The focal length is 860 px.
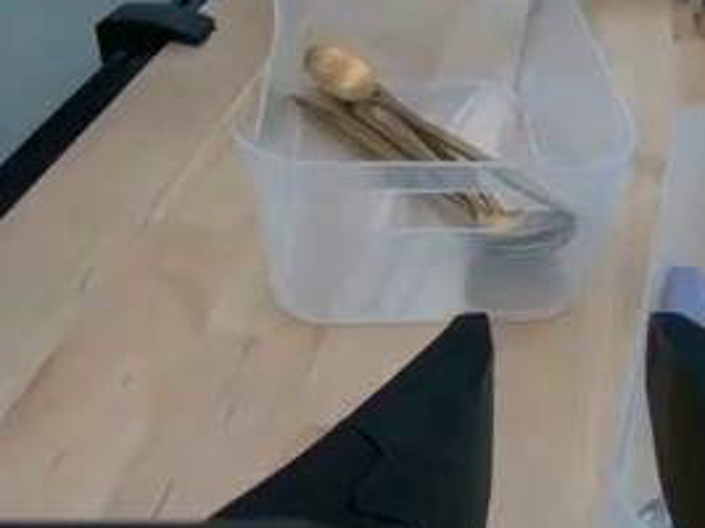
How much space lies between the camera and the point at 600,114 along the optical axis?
1.083 ft

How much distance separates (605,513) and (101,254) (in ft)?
0.727

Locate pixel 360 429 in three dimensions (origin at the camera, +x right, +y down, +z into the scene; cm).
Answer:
(0.1, 1.4, 7.5)

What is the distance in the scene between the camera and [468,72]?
474mm

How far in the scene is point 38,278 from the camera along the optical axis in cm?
35.9

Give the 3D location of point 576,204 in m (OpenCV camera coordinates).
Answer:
(0.082, -0.021, 0.304)

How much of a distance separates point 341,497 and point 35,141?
39.8cm

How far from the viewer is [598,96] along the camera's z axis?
33.4cm

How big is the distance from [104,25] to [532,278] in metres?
0.307

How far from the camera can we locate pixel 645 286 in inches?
13.80

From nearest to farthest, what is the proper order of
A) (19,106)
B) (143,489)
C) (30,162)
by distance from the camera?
(143,489)
(30,162)
(19,106)

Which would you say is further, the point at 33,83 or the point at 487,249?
the point at 33,83

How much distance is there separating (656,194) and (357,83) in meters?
0.158

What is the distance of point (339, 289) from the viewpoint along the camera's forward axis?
327 millimetres

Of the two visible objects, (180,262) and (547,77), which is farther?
(547,77)

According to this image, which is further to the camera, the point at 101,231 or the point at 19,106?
the point at 19,106

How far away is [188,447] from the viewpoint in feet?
0.982

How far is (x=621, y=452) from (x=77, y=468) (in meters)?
0.178

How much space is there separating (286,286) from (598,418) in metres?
0.124

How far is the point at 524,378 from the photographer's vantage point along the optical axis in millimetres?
317

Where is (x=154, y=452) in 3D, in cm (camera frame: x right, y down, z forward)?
(-6.2, 6.0, 29.8)

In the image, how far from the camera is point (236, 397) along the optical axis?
1.031 ft

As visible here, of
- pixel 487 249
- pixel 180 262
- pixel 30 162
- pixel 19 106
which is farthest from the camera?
pixel 19 106
